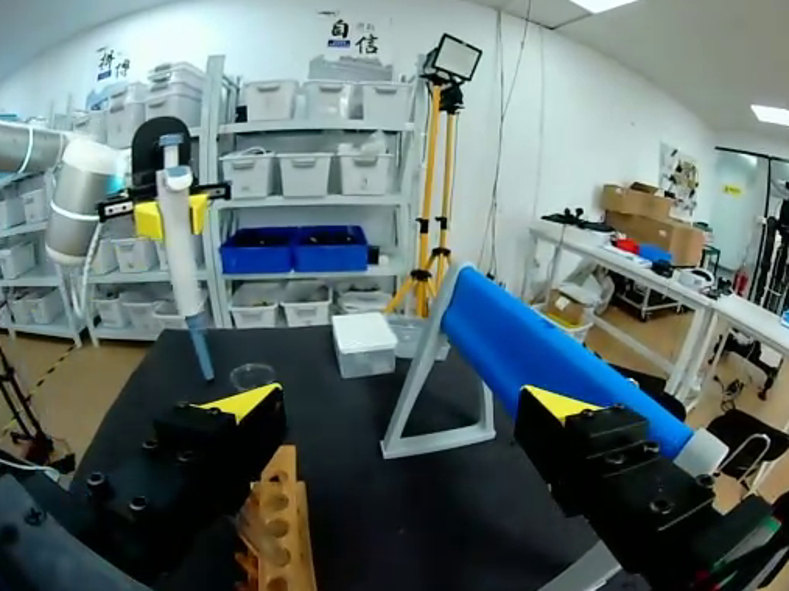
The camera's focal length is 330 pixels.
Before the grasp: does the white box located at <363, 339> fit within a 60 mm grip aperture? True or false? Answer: False
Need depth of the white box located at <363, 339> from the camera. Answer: Somewhere near 57.0 cm.
